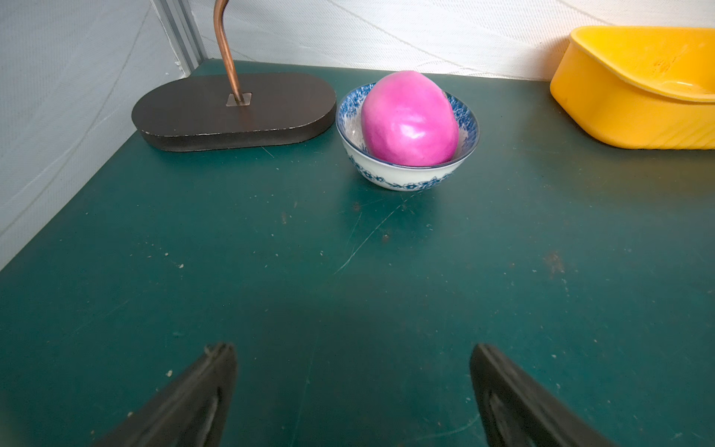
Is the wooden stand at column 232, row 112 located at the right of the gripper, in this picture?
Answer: nope
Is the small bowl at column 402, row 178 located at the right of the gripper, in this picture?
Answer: yep
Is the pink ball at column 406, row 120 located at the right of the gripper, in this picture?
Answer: yep
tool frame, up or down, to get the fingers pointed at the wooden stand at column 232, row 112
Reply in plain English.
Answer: For pointing at the wooden stand at column 232, row 112, the required vertical shift in gripper coordinates is up.
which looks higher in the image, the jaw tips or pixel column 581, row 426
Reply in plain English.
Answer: In the image, the jaw tips appear higher than pixel column 581, row 426.
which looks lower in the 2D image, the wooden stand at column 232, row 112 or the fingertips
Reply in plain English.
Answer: The fingertips are lower in the 2D image.
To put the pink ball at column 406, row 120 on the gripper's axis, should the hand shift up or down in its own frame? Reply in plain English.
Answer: In the gripper frame, the vertical direction toward the pink ball at column 406, row 120 is up.
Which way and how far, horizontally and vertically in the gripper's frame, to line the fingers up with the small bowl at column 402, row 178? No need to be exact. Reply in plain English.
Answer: The alignment correction needed for the small bowl at column 402, row 178 in the gripper's own frame is 0.04 m to the right and 0.03 m up.
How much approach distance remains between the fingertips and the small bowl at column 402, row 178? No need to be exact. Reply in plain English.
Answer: Only counting the approach direction, the small bowl at column 402, row 178 is forward of the fingertip plane by 0.11 m.
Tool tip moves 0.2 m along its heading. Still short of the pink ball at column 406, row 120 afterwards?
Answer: nope
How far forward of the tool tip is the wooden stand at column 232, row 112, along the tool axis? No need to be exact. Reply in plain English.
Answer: Moving straight along its axis, the tool tip reaches the level of the wooden stand at column 232, row 112 after 0.22 m.
